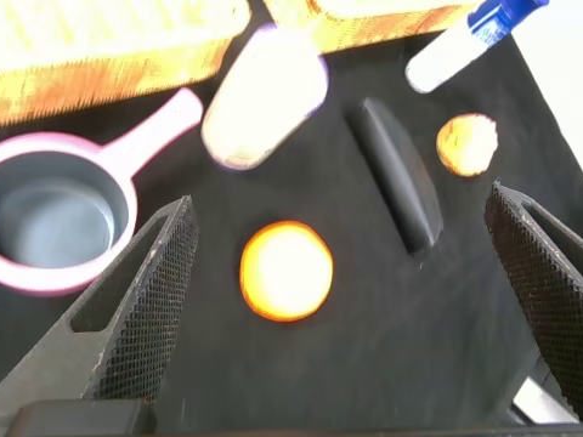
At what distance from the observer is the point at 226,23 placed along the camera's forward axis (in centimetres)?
31.5

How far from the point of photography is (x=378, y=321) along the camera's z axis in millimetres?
378

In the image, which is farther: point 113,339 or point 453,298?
point 453,298

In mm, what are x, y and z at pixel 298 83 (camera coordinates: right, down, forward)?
(5, -93, 269)

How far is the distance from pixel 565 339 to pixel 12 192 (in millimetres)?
304

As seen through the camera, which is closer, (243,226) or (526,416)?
(243,226)

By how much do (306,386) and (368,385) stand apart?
0.066m

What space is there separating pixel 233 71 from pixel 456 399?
38.1cm

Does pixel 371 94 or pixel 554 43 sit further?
pixel 554 43

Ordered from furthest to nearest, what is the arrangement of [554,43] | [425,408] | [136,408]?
[554,43] → [425,408] → [136,408]

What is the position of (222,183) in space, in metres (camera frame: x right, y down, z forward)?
(-0.059, -0.030, 0.342)

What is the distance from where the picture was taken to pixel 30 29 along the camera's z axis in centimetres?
30.0

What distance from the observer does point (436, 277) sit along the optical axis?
17.10 inches

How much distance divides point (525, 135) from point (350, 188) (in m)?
0.401

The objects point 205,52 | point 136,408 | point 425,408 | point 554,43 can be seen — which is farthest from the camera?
point 554,43

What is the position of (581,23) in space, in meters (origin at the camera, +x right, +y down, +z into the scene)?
(0.498, -0.335, 0.642)

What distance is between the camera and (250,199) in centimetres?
35.0

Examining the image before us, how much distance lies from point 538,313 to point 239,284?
9.97 inches

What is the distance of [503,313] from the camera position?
473 mm

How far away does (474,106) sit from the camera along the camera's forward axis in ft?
1.881

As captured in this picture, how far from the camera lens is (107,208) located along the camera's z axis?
28.5 cm

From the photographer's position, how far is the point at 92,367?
69 millimetres

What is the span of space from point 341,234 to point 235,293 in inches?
4.89
